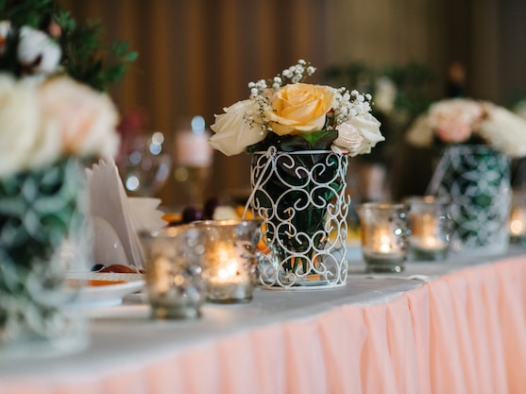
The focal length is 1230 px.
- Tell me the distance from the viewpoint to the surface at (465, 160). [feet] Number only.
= 7.4
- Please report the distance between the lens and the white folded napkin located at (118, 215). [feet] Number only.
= 5.8
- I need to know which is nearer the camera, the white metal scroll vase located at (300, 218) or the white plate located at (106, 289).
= white plate
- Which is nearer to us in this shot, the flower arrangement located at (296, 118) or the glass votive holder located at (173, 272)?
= glass votive holder
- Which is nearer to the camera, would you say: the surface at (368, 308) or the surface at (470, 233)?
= surface at (368, 308)
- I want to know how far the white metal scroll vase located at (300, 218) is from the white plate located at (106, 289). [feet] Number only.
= 1.1
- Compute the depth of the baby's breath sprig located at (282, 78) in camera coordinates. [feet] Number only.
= 5.3
